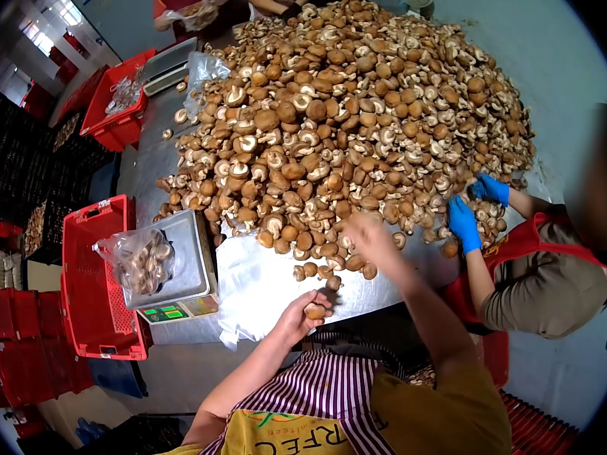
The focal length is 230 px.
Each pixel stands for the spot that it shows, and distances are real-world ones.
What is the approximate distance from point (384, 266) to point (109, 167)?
2.356 m

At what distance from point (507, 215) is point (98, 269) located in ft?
8.305

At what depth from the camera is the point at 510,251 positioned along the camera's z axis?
43.4cm

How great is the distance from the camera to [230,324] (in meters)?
0.605

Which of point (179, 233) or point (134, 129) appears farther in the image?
point (134, 129)

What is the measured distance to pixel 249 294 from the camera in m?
0.613

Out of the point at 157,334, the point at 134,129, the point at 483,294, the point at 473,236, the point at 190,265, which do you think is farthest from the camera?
the point at 134,129

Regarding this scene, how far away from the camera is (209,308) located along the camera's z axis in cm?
61.3

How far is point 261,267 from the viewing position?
2.105 feet

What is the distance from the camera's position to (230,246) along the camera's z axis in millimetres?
610

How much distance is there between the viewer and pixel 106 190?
1.537 meters

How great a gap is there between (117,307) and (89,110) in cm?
108.0

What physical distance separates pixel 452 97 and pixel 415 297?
0.512m

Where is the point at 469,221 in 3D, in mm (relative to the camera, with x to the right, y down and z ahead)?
(426, -16, 488)

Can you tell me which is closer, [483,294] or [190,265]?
[483,294]

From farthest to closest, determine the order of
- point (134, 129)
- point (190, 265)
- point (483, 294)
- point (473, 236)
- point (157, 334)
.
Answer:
point (134, 129)
point (157, 334)
point (190, 265)
point (473, 236)
point (483, 294)

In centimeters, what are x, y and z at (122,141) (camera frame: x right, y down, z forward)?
(-106.0, -51.3, 99.9)

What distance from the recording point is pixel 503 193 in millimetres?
490

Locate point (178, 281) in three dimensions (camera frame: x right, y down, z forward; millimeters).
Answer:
(-349, 153, 576)

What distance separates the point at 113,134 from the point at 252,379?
136.1 centimetres

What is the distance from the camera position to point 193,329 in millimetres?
637

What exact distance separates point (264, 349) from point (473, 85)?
0.882 meters
